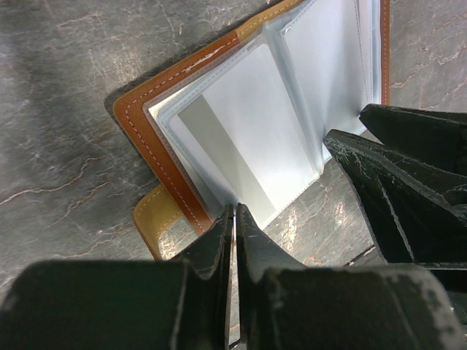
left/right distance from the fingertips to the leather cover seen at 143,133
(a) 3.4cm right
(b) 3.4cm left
b
